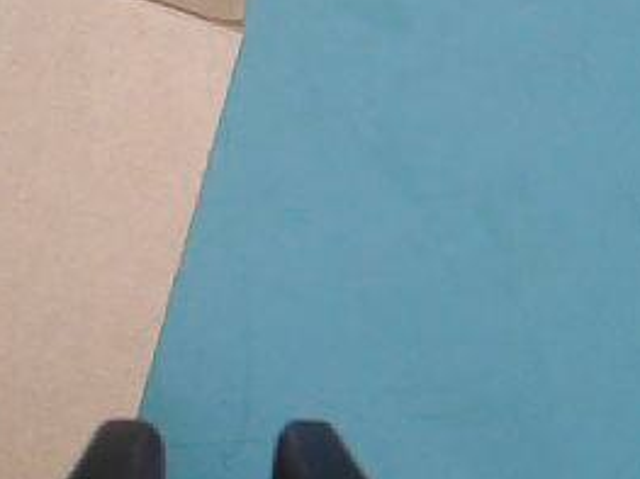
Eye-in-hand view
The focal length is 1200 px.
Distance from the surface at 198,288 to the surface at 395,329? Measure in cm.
About 5.2 centimeters, straight-line.
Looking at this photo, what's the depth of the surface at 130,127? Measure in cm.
Somewhere near 30.7 centimeters.
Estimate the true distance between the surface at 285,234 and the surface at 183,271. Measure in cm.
About 2.8 centimeters, straight-line.
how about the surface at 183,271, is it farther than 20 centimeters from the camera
yes
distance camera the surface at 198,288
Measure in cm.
Roughly 30.4 centimeters.
